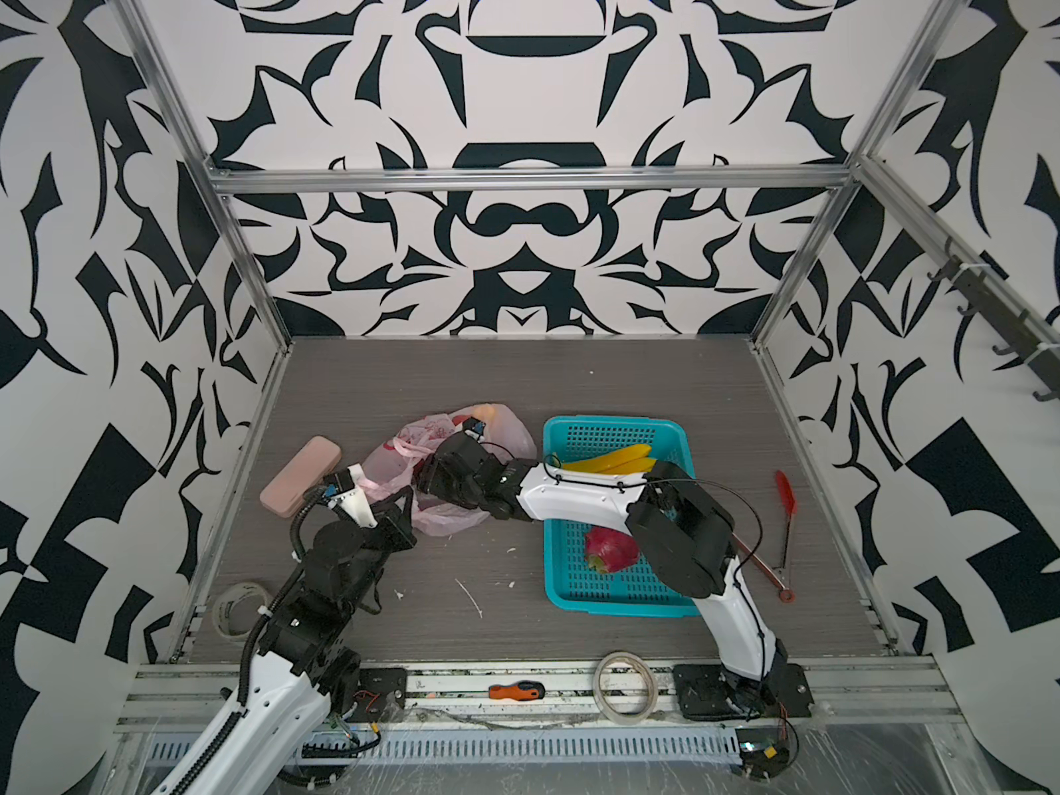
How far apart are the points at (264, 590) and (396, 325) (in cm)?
67.1
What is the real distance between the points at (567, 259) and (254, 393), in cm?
79.1
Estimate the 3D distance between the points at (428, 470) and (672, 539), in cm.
43.0
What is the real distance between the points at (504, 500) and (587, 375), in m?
0.566
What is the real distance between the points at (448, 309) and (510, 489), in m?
0.645
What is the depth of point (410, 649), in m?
0.804
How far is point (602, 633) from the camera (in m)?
0.812
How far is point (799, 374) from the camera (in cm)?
114.3
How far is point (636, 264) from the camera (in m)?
1.150
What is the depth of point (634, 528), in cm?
52.5
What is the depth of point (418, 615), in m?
0.838
